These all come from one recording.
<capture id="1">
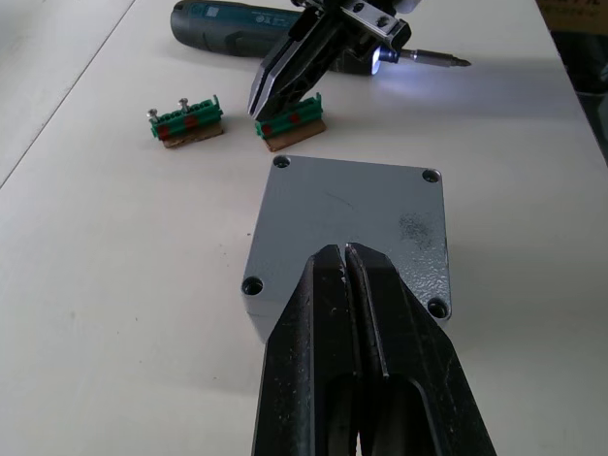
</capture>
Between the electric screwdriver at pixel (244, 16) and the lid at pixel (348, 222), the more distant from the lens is the electric screwdriver.
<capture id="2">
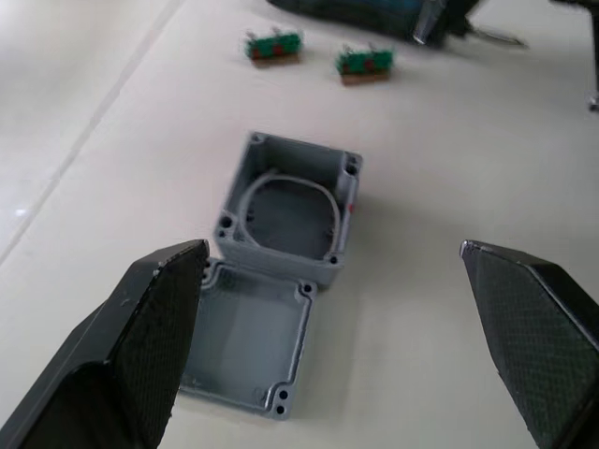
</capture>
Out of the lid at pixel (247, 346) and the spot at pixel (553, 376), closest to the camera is the spot at pixel (553, 376).
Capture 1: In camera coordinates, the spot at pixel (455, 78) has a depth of 11.7 inches.
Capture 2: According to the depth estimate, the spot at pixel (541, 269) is 2.9 inches from the camera.
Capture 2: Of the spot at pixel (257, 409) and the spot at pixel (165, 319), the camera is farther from the spot at pixel (257, 409).
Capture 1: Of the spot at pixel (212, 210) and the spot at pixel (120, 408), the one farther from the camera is the spot at pixel (212, 210).
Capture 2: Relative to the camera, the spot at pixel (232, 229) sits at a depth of 8.3 inches.
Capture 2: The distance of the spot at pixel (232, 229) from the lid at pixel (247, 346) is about 2.8 inches.
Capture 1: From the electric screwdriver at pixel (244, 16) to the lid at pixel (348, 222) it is 8.6 inches.
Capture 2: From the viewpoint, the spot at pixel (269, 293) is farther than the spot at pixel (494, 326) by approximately 5.9 inches.
